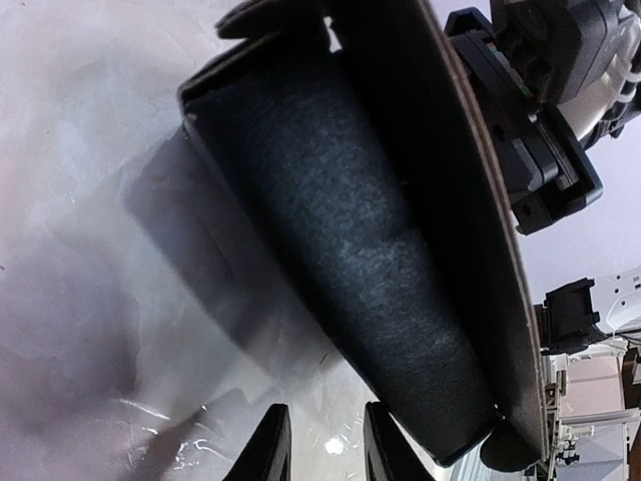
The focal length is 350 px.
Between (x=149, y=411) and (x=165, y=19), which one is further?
(x=165, y=19)

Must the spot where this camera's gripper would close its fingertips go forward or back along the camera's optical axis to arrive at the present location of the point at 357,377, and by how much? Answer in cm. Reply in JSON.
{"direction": "forward", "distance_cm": 7.5}

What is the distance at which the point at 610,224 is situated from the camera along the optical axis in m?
0.504

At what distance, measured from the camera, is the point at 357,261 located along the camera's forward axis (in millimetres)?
68

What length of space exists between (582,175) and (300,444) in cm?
15.4

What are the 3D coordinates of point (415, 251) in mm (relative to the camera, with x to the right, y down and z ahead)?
(19, 2, 71)

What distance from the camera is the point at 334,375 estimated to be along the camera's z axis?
0.156 m

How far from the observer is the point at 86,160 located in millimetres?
86

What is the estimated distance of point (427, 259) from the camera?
72mm

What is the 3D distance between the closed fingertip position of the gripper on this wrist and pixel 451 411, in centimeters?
3.7

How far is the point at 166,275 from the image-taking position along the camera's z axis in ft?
0.336

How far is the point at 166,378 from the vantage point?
3.71 inches

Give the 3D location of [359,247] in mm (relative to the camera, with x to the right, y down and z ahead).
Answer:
(7, 1, 67)

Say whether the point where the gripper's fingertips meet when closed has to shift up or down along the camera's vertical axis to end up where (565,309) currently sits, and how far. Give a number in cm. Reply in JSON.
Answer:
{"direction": "down", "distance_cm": 3.9}

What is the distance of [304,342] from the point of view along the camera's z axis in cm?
14.5

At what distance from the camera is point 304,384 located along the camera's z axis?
14.0cm

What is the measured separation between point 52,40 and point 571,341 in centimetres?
54.1

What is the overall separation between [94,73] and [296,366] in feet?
0.433

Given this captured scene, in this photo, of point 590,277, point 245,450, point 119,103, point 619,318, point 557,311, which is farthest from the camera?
point 590,277

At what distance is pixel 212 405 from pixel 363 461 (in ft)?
0.332

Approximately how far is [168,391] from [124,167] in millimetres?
69

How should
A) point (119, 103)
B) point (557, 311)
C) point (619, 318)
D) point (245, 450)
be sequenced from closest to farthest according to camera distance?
point (245, 450) < point (119, 103) < point (619, 318) < point (557, 311)

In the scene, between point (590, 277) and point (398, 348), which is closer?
point (398, 348)

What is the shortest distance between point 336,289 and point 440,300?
1.00 inches

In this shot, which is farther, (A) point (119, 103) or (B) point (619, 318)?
(B) point (619, 318)

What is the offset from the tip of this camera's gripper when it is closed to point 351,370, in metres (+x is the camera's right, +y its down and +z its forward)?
(0.013, 0.013, 0.073)

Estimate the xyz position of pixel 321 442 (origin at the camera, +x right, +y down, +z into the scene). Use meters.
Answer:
(0.000, 0.089, 0.140)
